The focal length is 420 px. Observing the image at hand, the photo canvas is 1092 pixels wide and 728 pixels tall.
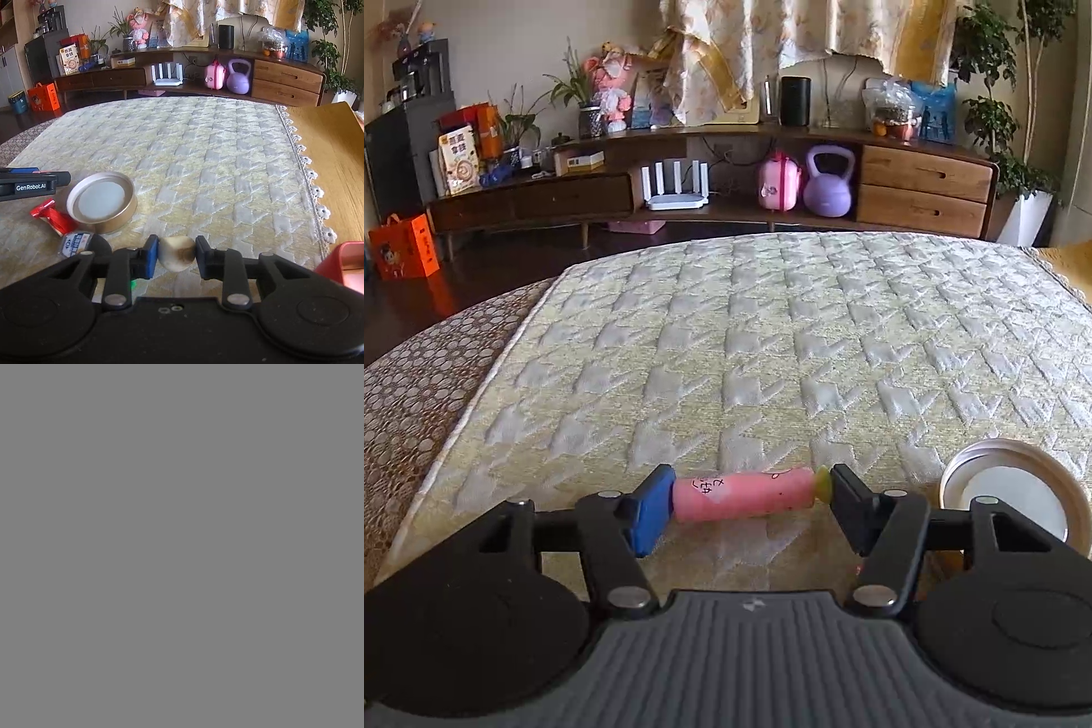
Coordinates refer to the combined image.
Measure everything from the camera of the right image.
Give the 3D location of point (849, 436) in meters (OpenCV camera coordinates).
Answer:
(0.059, 0.035, 0.197)

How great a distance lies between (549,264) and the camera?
156.9 cm

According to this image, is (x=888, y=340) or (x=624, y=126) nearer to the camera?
(x=888, y=340)

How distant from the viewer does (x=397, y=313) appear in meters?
1.394

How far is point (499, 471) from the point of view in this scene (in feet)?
0.599

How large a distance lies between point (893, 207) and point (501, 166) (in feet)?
5.682

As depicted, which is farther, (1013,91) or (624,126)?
(624,126)

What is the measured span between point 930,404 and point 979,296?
164 millimetres

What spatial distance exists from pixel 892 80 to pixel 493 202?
172.3 centimetres

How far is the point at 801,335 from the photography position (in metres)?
0.267

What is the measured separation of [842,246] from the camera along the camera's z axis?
0.388m

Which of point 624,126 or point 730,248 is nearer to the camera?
point 730,248

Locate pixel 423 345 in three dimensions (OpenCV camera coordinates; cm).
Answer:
(-26.0, -1.7, 28.7)

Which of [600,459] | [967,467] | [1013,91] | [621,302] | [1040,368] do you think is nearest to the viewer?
[967,467]

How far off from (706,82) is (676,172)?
399mm

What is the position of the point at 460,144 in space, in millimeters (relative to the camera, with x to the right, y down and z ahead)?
(-1306, -1060, 1512)

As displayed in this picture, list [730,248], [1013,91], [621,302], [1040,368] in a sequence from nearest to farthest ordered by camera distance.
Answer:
[1040,368] → [621,302] → [730,248] → [1013,91]

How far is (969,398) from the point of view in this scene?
0.699ft

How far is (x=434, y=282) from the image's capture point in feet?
5.226

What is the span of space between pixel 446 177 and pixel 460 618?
218.4cm

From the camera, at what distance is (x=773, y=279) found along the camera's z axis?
1.082ft

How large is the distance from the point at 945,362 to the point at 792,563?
0.167m

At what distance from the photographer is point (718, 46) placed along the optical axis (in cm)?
127.1
